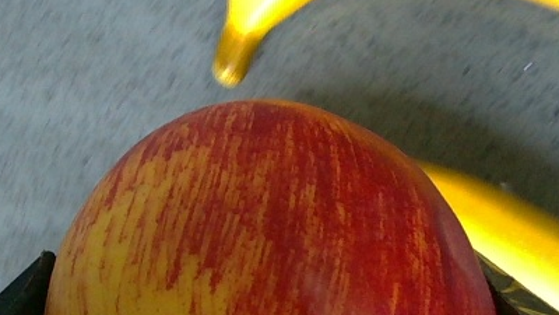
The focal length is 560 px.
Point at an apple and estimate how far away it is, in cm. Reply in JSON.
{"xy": [271, 307], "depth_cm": 6.3}
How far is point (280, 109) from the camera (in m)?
0.085
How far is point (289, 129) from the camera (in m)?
0.079
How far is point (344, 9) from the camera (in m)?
0.258
